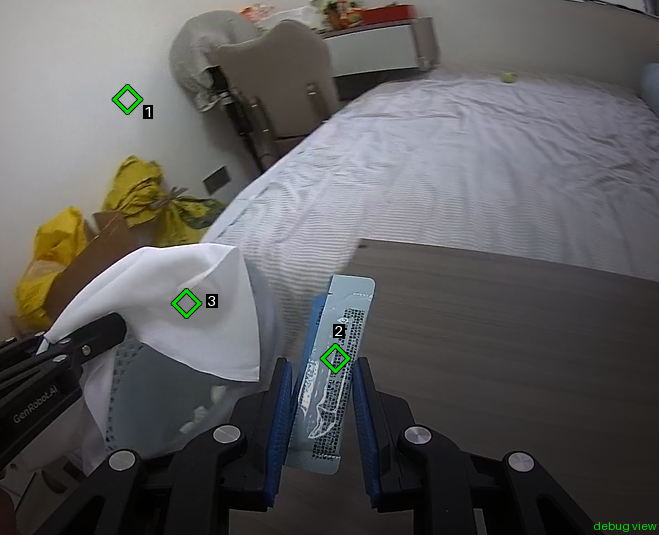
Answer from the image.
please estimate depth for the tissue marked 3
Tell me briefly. Somewhere near 0.186 m.
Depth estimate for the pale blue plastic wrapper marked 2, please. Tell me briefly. The depth is 0.124 m.
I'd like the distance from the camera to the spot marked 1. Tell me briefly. 1.118 m from the camera.
